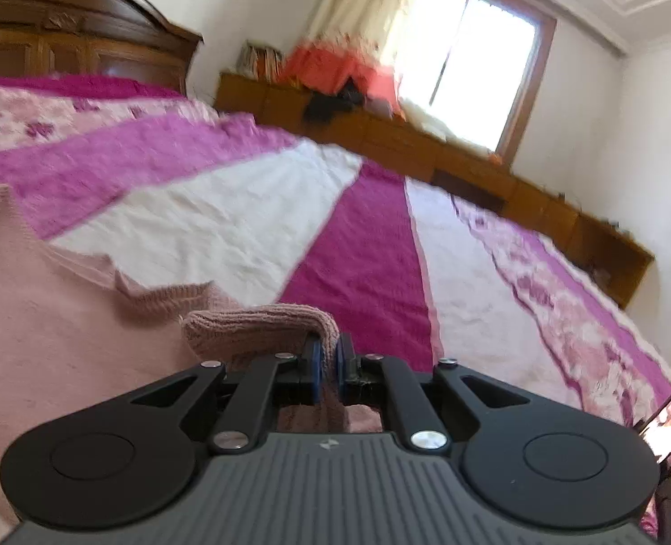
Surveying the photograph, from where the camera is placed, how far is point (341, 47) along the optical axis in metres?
2.058

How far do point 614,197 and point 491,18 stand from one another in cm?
182.5

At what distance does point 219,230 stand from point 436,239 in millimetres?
477

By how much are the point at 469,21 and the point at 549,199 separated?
166.0 centimetres

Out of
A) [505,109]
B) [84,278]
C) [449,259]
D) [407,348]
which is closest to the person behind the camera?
[84,278]

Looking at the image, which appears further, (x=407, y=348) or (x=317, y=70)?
(x=317, y=70)

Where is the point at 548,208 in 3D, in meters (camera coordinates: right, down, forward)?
(1.543, -0.451, 2.045)

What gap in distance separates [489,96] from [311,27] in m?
1.582

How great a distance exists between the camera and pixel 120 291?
0.263 m

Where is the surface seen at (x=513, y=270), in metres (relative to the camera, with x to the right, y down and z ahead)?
(0.418, -0.002, 0.709)

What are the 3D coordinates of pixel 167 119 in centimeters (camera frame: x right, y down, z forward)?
(-53.5, -48.4, 89.2)

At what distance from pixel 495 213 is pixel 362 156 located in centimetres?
104.2

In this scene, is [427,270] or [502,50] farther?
[502,50]

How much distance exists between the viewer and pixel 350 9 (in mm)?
1969

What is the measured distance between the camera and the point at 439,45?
7.321 feet

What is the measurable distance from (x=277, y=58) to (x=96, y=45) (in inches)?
64.78

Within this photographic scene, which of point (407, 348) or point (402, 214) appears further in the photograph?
point (402, 214)

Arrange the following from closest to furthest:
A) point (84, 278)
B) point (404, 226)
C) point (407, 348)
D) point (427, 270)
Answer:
1. point (84, 278)
2. point (407, 348)
3. point (427, 270)
4. point (404, 226)

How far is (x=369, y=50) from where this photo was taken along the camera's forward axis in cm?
207.7

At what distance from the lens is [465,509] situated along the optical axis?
0.127 ft

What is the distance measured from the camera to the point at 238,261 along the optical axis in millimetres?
399

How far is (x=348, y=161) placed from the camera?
1240mm

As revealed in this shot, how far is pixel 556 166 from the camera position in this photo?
233.6cm
